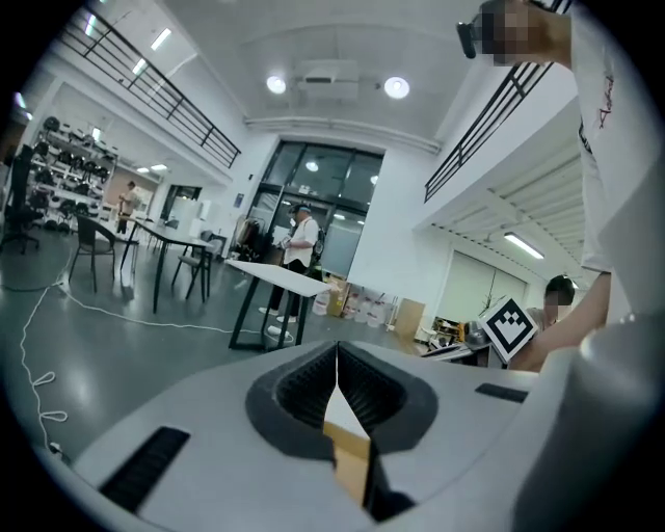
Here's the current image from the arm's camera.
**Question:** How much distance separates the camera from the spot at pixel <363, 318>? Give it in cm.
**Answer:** 312.1 cm.

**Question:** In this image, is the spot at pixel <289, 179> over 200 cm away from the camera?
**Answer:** yes

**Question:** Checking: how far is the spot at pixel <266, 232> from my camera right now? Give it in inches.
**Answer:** 166.3 in from the camera.

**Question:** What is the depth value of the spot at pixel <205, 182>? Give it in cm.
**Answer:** 410.6 cm from the camera.

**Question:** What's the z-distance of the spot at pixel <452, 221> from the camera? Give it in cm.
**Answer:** The spot at pixel <452, 221> sits about 294.8 cm away.

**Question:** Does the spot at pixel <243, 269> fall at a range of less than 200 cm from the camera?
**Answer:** yes

